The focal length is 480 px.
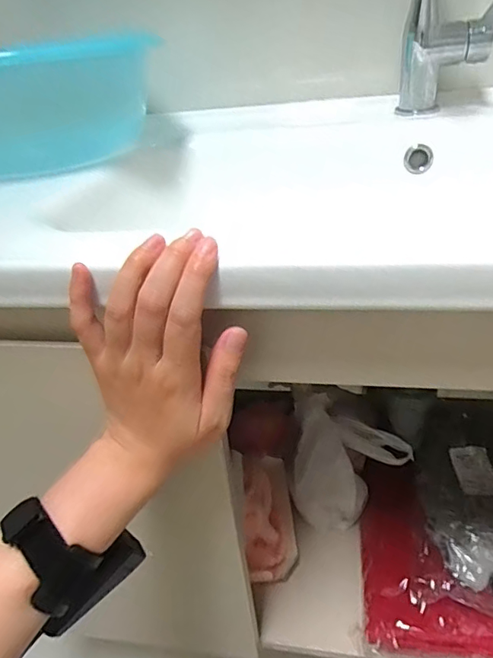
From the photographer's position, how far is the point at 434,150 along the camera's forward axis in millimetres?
534

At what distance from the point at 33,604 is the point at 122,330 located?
0.15 m

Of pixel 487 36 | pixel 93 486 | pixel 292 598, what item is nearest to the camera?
pixel 93 486

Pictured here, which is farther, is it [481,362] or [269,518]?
[269,518]

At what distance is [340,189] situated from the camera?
0.53 meters

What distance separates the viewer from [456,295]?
27.4 cm

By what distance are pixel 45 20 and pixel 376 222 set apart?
0.61 m

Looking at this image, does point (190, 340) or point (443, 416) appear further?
point (443, 416)

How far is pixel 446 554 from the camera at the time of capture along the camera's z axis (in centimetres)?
51.9

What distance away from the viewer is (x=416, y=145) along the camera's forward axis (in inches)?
21.04

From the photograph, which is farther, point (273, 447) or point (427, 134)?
point (273, 447)

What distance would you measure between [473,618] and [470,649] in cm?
2.8

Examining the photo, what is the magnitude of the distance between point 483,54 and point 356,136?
15.2 centimetres

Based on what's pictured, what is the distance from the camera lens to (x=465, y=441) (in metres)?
0.61

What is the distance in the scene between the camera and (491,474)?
1.855ft

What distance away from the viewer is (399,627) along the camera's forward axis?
0.48m

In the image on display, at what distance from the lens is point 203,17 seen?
982 mm

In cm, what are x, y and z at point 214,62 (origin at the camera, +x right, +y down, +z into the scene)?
(-7.0, -57.9, 104.0)

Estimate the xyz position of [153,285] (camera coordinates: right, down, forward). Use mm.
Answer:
(-48, -22, 248)

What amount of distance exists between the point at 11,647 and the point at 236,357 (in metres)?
0.19

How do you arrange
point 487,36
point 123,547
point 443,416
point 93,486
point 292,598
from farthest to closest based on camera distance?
point 443,416 → point 292,598 → point 487,36 → point 123,547 → point 93,486

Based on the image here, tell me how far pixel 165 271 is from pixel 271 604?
476mm

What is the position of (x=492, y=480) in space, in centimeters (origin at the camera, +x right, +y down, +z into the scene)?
(28.7, 17.7, 55.9)
